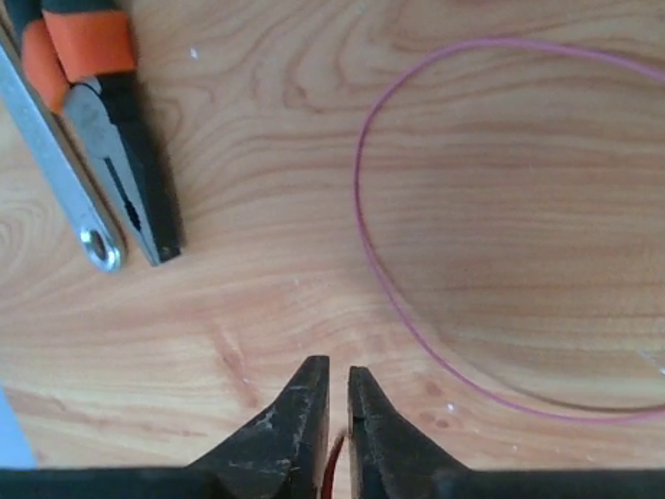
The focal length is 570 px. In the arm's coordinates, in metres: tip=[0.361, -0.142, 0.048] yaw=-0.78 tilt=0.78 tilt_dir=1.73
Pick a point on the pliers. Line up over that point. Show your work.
Pliers: pixel (71, 26)
Spot straight below the gripper: (393, 336)
Gap right in the image ≈ -0.113 m
Gap up in the image ≈ 0.083 m
Image right, in the arm's axes = (cos(yaw), sin(yaw)) = (cos(-0.78), sin(-0.78)) = (0.711, -0.703)
Image up, in the arm's axes = (-sin(yaw), cos(yaw)) = (0.703, 0.711)
Move = gap right × image right + gap up × image up = -0.113 × (0.711, -0.703) + 0.083 × (0.703, 0.711) = (-0.022, 0.138) m
New position = tip + move = (0.361, -0.142) + (-0.022, 0.138) = (0.339, -0.004) m
Distance to move = √((-0.022)² + 0.138²) = 0.140 m
Lined up before moving (within 0.02 m)? 0.140 ≥ 0.02, so no
